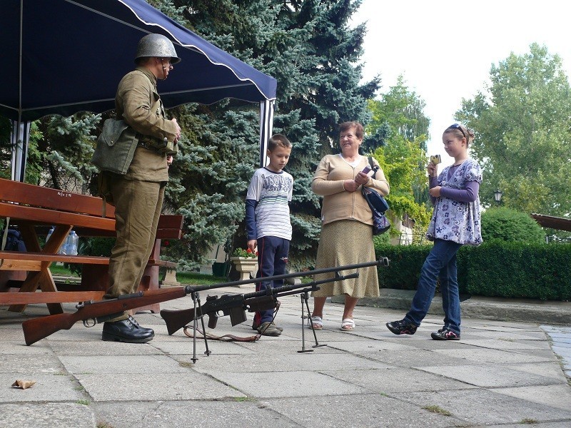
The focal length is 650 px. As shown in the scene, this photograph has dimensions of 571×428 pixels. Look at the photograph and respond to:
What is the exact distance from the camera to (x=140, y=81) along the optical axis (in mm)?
4430

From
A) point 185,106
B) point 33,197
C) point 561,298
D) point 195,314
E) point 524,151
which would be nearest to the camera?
point 195,314

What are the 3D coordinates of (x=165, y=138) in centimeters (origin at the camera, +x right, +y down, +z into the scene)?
(-82, -51, 443)

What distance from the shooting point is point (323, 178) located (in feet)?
19.8

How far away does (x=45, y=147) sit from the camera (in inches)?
431

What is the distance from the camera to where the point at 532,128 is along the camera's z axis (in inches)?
1736

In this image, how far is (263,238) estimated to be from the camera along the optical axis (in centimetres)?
549

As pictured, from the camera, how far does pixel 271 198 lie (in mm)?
5570

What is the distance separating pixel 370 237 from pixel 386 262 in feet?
7.10

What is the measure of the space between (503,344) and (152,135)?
335 centimetres

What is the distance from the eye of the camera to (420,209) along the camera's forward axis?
104 ft

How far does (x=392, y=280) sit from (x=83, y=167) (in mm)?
5557

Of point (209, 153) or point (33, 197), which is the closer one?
point (33, 197)

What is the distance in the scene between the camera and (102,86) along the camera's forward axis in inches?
318

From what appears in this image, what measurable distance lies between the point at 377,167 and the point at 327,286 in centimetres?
118

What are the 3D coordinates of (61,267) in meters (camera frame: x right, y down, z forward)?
(-6.85, 1.64, 19.81)

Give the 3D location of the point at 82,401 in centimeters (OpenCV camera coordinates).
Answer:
(-79, 73, 251)

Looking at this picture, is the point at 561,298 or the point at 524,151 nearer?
the point at 561,298

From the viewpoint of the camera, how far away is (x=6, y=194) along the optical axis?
4887mm

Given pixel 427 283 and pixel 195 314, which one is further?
pixel 427 283

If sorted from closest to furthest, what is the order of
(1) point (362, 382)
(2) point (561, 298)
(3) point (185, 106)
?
(1) point (362, 382) → (2) point (561, 298) → (3) point (185, 106)

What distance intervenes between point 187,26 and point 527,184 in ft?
109

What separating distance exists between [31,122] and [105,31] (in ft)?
7.79
